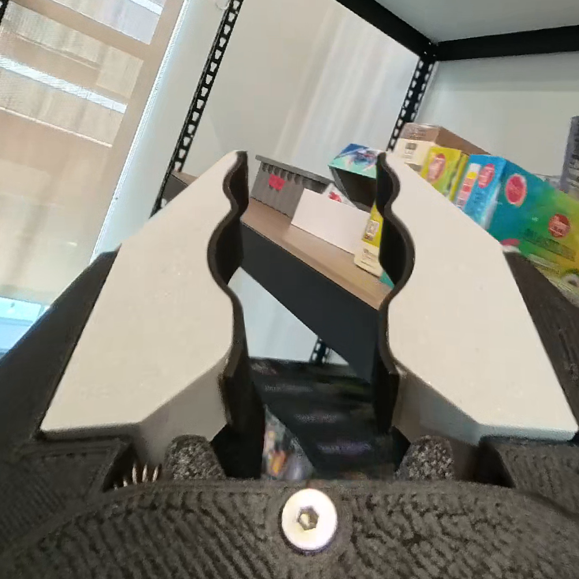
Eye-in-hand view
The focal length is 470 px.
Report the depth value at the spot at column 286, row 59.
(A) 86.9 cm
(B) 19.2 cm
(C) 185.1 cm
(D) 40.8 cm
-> C
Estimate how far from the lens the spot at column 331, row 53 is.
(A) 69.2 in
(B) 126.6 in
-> A
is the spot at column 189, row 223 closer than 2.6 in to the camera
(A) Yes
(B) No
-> B
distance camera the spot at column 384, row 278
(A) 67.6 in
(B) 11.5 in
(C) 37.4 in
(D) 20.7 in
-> D
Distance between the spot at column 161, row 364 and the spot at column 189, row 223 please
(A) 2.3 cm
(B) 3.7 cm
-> B
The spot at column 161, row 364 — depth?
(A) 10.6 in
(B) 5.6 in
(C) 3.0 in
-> C
